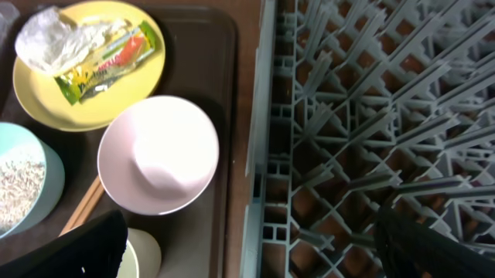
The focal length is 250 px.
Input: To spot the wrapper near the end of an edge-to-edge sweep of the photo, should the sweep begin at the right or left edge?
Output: Right.
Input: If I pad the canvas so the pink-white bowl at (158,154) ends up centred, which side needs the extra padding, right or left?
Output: Left.
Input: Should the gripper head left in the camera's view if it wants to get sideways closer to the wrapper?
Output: Yes.
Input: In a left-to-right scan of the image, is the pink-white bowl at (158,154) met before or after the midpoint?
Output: Before.
